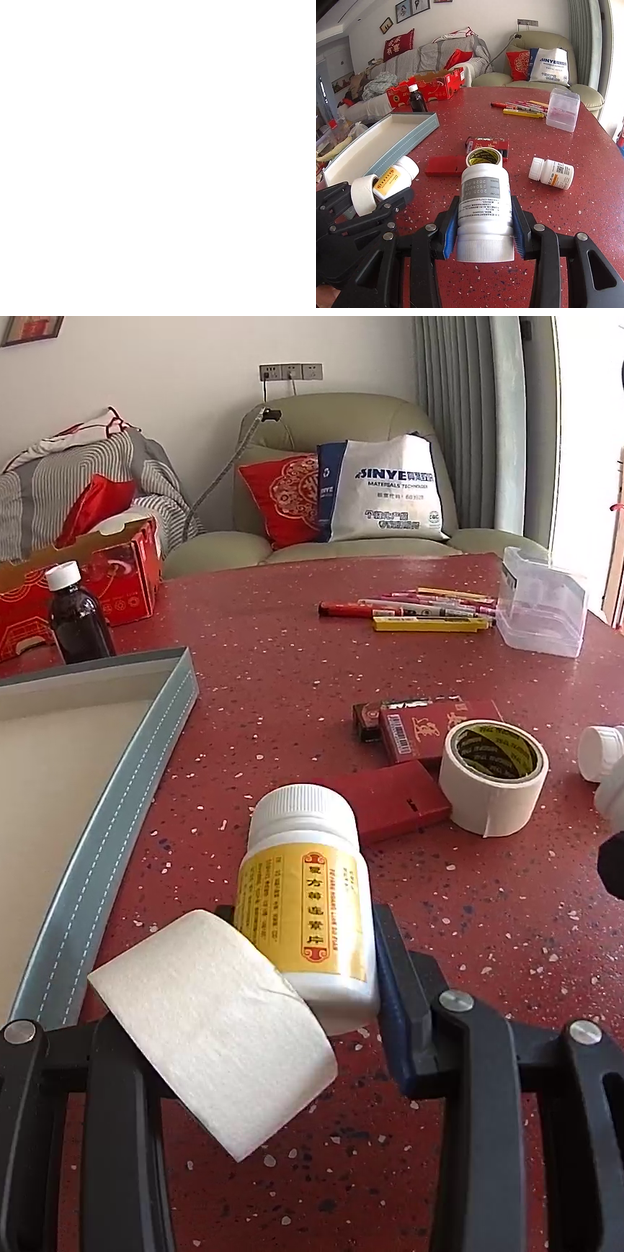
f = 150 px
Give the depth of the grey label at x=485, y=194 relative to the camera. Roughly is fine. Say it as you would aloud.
nine centimetres
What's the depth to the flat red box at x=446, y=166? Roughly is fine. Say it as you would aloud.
twenty-two centimetres
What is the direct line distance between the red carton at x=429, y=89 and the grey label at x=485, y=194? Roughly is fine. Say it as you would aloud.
fifty-one centimetres
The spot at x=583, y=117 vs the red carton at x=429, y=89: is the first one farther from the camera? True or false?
false
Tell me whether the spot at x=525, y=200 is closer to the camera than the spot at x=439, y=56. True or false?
true
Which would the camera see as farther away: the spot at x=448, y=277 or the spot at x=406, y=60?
the spot at x=406, y=60
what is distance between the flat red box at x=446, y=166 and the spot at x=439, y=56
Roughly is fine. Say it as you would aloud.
one hundred seventy-nine centimetres
